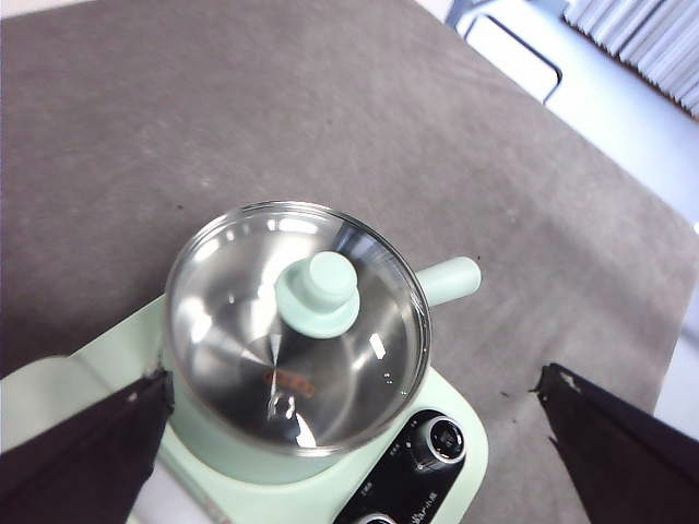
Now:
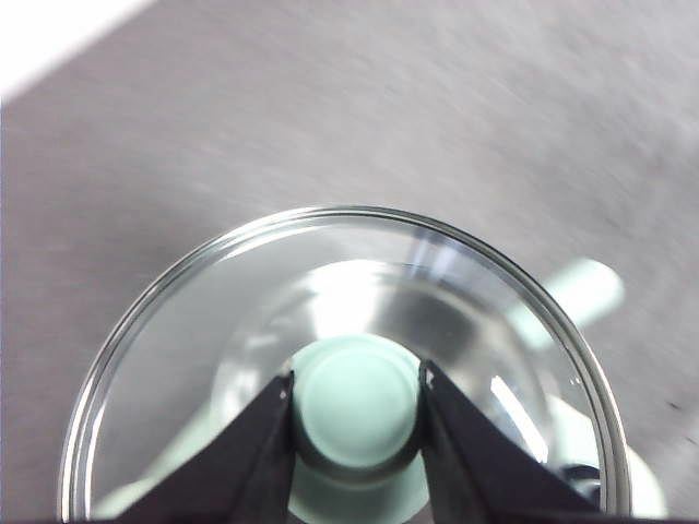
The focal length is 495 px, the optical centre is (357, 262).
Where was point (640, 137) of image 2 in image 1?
[507, 203]
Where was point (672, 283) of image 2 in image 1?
[515, 308]
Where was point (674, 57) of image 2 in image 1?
[539, 156]
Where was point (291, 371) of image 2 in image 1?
moved
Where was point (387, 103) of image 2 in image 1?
[323, 130]
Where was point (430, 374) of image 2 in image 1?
moved
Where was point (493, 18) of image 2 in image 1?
[415, 93]
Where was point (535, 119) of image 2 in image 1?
[435, 172]
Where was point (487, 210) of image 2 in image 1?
[389, 227]
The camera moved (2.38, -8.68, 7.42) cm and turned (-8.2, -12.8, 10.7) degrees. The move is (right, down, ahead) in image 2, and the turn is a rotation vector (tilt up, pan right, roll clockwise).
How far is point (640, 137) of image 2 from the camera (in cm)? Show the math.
Match in image 1: (507, 203)
Lens distortion: small
With the camera's turn undone = (507, 203) rotated by (8.2, 12.8, -10.7) degrees = (623, 78)
Shift in y = 78 - 137 = -59 px
Pixels from centre = 78 - 262 = -184 px
Depth = (focal length * move down - pixels from centre * move ahead) / shift = (495 * (-8.68) - (-184) * 7.42) / (-59) = (-4296.6 - (-1365.28)) / (-59) = -2931.32 / (-59) = 49.7 cm
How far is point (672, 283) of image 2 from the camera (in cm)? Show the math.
Match in image 1: (515, 308)
Lens distortion: small
With the camera's turn undone = (515, 308) rotated by (8.2, 12.8, -10.7) degrees = (648, 194)
Shift in y = 194 - 283 = -89 px
Pixels from centre = 194 - 262 = -68 px
Depth = (focal length * move down - pixels from centre * move ahead) / shift = (495 * (-8.68) - (-68) * 7.42) / (-89) = (-4296.6 - (-504.56)) / (-89) = -3792.04 / (-89) = 42.6 cm
